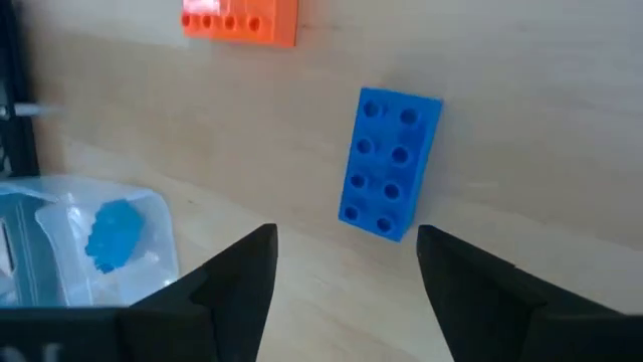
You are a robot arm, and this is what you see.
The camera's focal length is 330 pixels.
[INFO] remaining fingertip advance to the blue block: 1.5 inches.
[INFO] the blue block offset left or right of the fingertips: 0.8 inches right.
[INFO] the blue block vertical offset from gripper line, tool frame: 0.5 inches up.
